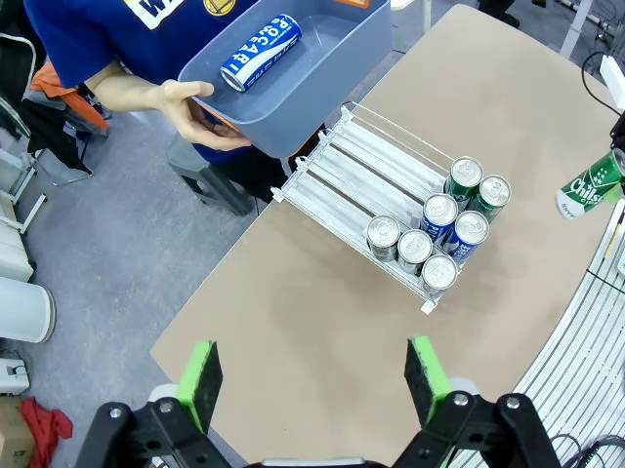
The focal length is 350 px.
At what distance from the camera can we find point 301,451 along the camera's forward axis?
568 millimetres

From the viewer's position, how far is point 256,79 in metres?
0.483

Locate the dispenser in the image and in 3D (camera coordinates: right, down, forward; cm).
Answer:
(356, 171), at (8.5, -13.0, 68.4)

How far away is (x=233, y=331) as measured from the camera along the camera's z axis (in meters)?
0.656

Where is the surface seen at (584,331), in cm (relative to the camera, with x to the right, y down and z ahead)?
(61.7, 21.7, 61.3)

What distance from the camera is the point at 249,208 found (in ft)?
5.524

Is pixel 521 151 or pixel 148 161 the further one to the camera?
pixel 148 161

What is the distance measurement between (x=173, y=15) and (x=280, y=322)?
57.1 cm

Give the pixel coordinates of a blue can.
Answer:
(261, 51)

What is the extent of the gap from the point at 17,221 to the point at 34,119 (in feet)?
3.528

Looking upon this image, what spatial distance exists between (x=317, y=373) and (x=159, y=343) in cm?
34.7

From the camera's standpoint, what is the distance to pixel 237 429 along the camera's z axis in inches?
23.69

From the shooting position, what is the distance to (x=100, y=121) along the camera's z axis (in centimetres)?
190.6

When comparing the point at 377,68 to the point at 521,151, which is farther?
the point at 377,68

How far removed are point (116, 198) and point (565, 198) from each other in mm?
2186

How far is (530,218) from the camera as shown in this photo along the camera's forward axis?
58.9 centimetres

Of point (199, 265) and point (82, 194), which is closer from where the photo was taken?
point (199, 265)

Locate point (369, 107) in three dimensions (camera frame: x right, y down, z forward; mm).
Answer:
(121, -280, 722)

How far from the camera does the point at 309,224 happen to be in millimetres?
682
